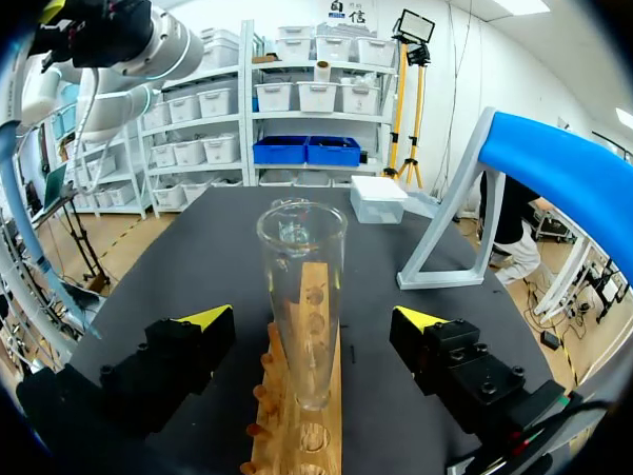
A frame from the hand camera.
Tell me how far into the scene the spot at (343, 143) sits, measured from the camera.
Approximately 1.942 m.
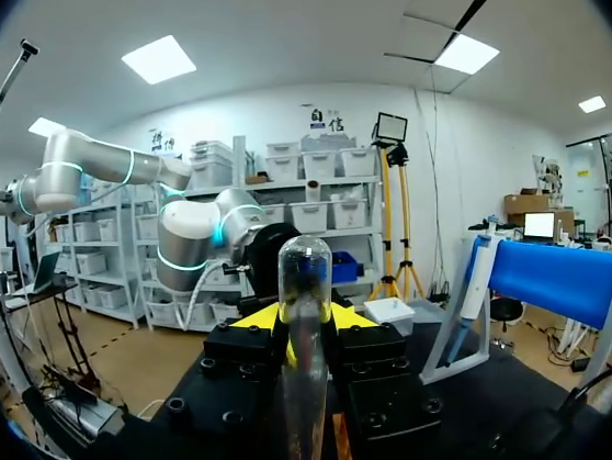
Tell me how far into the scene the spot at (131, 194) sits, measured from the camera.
Approximately 1.855 m.
